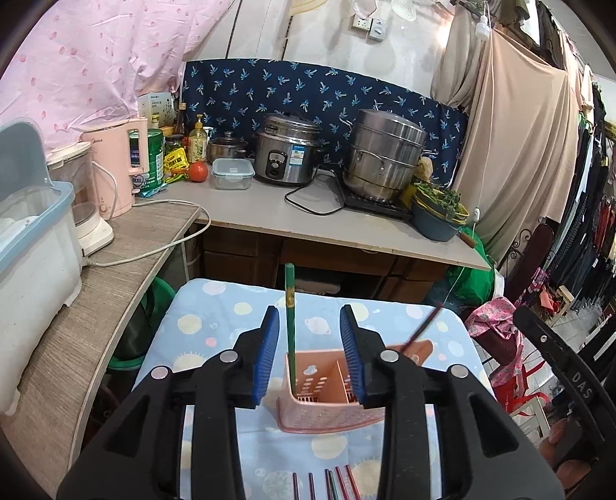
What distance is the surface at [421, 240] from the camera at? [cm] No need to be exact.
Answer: 78
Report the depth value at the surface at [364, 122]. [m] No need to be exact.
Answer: 0.73
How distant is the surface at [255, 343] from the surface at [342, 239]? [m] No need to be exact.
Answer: 0.59
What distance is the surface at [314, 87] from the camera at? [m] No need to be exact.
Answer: 0.88
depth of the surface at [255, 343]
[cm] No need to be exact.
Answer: 9
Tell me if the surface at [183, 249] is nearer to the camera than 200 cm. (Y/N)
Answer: Y.
